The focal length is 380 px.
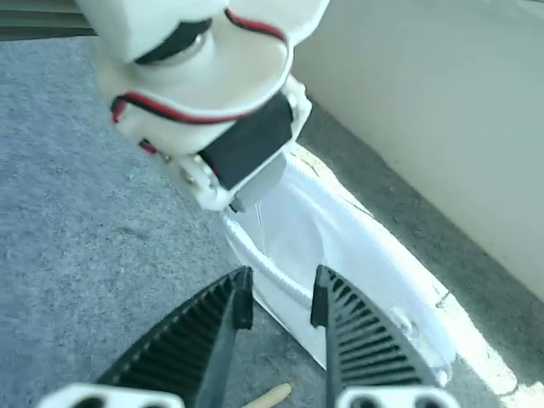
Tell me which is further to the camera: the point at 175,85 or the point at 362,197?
the point at 362,197

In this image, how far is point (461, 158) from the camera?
46.6 cm

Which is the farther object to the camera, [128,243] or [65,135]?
[65,135]

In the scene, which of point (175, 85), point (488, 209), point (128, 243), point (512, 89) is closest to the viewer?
point (175, 85)

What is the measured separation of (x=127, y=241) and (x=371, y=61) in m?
0.391

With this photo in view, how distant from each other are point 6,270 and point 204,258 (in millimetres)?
154

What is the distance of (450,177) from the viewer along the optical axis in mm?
483

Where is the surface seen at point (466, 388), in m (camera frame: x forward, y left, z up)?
(0.335, -0.161, -0.161)

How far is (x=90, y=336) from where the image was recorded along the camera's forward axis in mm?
283

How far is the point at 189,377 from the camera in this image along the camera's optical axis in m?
0.082

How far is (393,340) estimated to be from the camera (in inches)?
3.65

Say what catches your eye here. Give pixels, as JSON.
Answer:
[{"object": "pouch", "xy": [340, 239]}]

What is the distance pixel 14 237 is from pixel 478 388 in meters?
0.420

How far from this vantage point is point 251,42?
112 millimetres

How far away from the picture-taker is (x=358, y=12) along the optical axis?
0.520 m

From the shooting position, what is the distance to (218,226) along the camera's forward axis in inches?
15.23

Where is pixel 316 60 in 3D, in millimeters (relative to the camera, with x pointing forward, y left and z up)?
(603, -55, 226)

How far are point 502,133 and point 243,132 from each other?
0.398m
